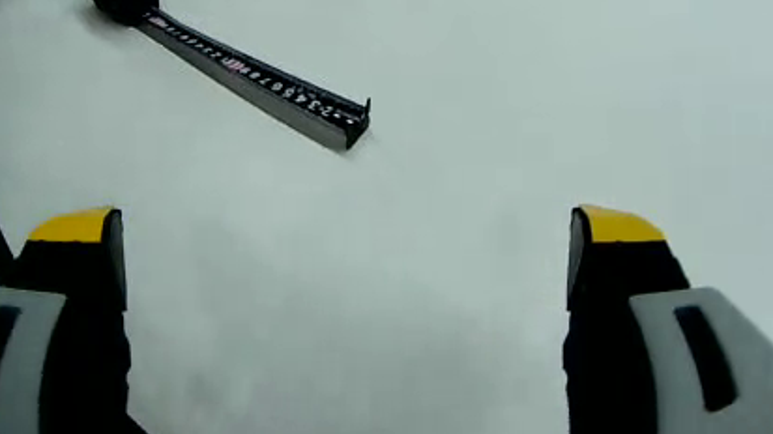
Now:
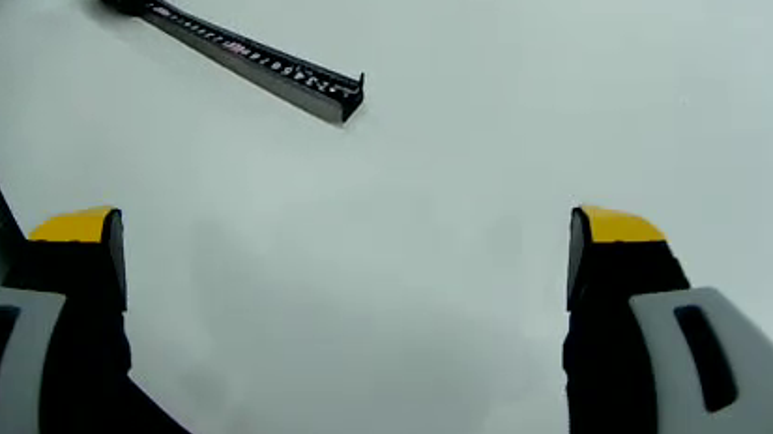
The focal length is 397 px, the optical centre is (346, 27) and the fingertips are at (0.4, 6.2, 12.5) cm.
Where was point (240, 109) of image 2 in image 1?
[240, 131]
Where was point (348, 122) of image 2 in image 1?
[352, 149]
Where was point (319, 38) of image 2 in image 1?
[322, 55]
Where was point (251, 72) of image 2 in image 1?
[251, 92]
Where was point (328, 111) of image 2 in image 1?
[331, 137]
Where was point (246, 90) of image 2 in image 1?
[246, 111]
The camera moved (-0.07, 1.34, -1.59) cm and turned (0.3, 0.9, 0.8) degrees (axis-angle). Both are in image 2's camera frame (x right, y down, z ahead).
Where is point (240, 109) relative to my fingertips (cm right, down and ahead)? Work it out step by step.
Match in image 1: (240, 131)
Lens distortion: too large to triangulate
Estimated depth ≈ 24.9 cm
Right of the camera ≈ -6.9 cm
Down from the camera ≈ 5.4 cm
Offset = (right, down, depth) − fingertips = (-6.9, 5.4, 24.9) − (0.4, 6.2, 12.5) = (-7.3, -0.8, 12.4) cm
Between the fingers? no
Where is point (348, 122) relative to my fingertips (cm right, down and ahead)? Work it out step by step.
Match in image 1: (352, 149)
Lens distortion: too large to triangulate
Estimated depth ≈ 24.1 cm
Right of the camera = (x − centre x) × depth / focal length = (348 − 346) × 24.1 / 397 = 0.1 cm
Down from the camera = (y − centre y) × depth / focal length = (122 − 27) × 24.1 / 397 = 5.8 cm
Offset = (right, down, depth) − fingertips = (0.1, 5.8, 24.1) − (0.4, 6.2, 12.5) = (-0.3, -0.4, 11.6) cm
Between the fingers? no
